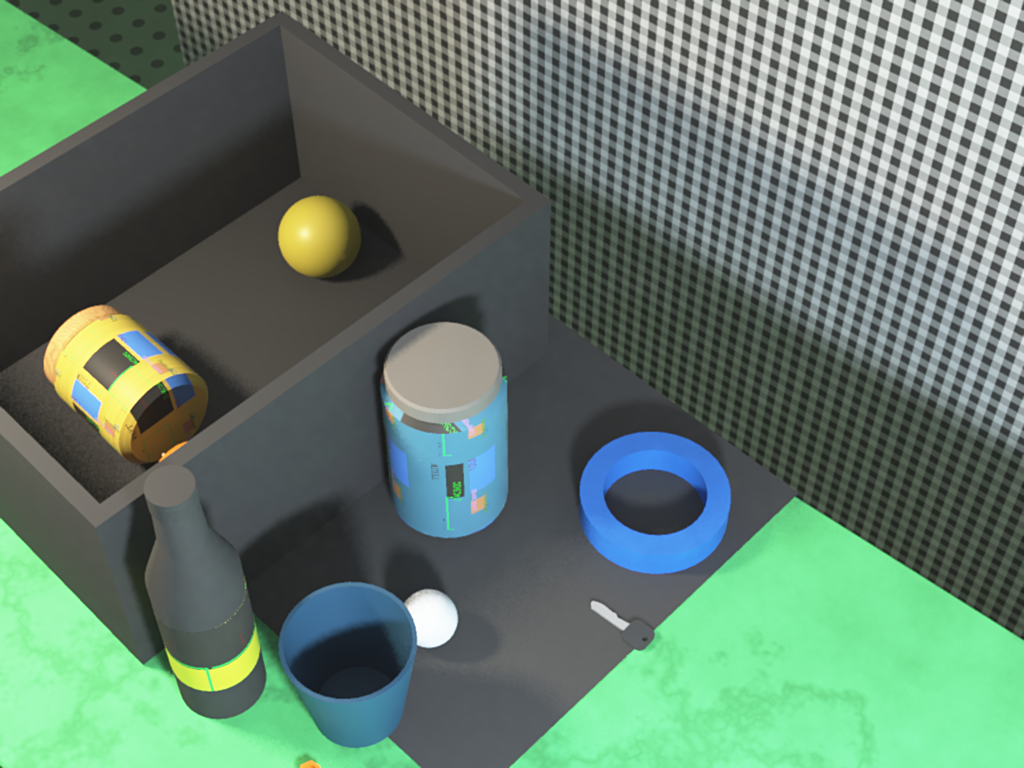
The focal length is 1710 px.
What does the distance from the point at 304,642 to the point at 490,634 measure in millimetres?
140

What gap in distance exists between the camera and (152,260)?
55.02 inches

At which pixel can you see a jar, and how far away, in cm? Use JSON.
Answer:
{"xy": [446, 429], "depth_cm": 114.2}

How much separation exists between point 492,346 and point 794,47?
45.3 centimetres

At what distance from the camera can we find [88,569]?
1.133 m

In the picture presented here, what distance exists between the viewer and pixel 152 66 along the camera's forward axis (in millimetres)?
2515

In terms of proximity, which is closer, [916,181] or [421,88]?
[916,181]

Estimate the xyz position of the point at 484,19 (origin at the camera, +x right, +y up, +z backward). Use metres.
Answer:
(-0.027, 0.362, -1.694)

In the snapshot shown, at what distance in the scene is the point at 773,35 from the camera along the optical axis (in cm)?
144.5

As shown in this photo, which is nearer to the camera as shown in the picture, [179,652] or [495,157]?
[179,652]

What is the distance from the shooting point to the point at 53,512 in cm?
111.2

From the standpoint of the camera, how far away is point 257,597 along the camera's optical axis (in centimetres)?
121.5

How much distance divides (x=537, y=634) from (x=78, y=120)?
66.7cm

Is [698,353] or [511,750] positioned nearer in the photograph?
[511,750]

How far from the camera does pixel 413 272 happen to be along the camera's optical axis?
4.617ft

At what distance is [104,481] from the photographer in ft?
4.185

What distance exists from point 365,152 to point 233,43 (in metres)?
0.133

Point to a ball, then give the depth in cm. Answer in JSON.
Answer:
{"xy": [432, 617], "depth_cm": 116.2}

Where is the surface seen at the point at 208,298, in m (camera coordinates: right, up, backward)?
(-0.247, 0.070, -1.390)
